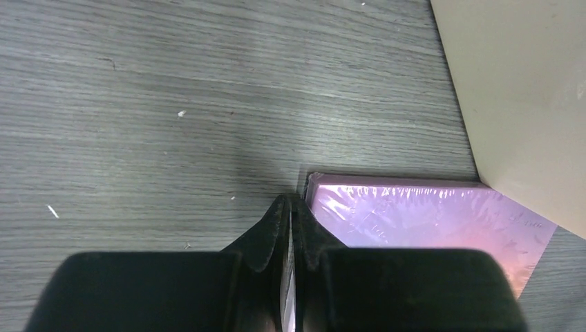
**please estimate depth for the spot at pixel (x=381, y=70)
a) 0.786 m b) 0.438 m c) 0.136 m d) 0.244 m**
c

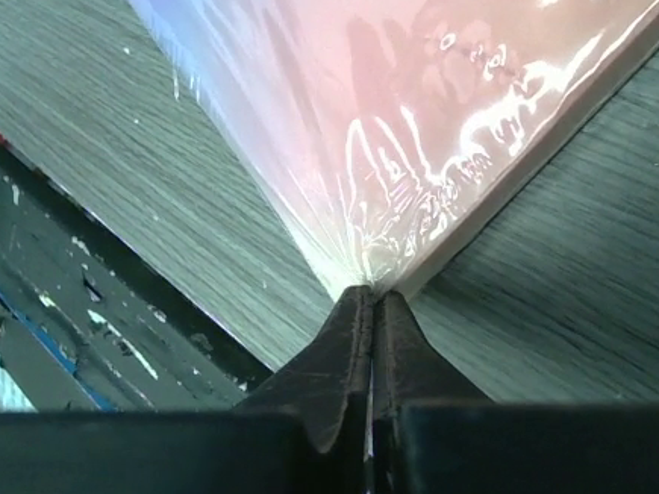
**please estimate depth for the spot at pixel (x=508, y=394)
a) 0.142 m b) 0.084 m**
a

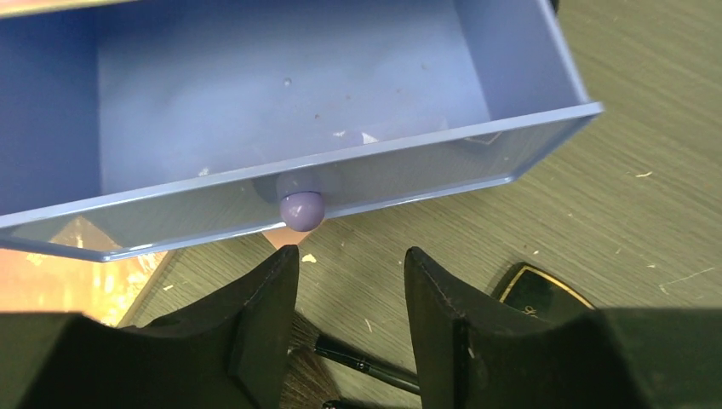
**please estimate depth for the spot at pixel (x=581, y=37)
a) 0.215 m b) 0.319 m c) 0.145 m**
b

